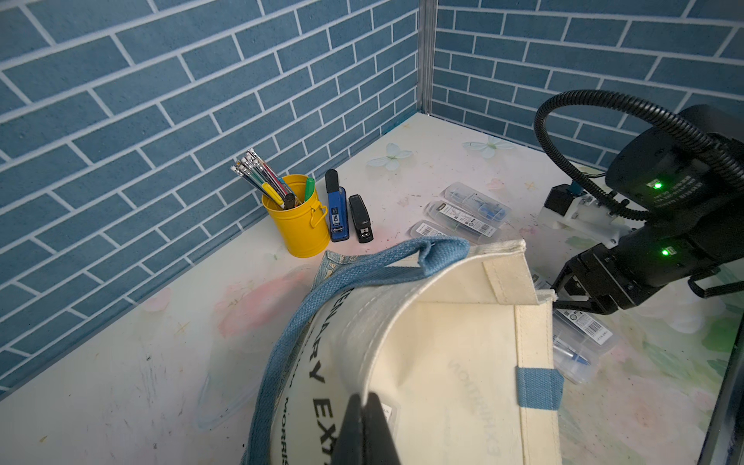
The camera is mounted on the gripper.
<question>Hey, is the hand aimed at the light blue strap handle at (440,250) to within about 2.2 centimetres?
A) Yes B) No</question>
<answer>B</answer>
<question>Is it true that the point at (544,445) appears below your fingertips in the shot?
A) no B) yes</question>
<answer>B</answer>
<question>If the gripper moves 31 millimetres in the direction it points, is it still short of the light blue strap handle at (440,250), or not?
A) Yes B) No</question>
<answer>A</answer>
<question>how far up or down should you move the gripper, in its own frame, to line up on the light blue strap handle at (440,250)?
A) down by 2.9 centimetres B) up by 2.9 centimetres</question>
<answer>B</answer>
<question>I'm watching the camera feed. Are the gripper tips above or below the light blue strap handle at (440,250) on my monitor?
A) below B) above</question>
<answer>A</answer>
